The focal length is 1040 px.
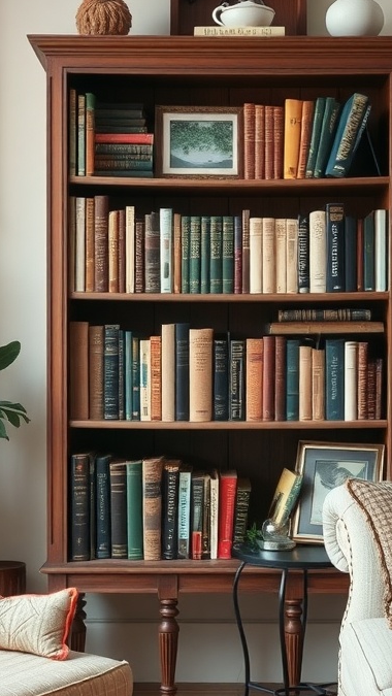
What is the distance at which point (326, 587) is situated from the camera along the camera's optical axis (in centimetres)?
314

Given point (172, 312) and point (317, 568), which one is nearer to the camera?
point (317, 568)

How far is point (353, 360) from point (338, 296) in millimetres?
208

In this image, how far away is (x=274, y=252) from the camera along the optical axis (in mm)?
3243

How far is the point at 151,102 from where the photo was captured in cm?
353

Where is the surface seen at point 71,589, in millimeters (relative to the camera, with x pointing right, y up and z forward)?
(-297, -577, 2506)

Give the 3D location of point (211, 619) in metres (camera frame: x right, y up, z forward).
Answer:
(0.05, -0.93, 3.56)

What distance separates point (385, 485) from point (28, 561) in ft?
4.99

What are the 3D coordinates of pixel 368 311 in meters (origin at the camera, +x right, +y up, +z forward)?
(0.54, 0.11, 3.26)

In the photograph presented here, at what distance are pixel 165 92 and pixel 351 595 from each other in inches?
73.1

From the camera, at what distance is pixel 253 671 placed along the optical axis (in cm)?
354

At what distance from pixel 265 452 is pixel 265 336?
0.45 m

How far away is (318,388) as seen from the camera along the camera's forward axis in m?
3.24

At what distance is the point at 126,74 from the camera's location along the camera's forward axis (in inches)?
126

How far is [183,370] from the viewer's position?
325cm

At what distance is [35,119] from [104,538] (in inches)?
56.4

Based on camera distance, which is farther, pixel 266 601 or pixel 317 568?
pixel 266 601

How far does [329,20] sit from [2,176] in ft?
3.96

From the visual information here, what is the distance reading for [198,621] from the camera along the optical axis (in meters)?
3.57

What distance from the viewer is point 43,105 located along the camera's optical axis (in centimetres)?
355
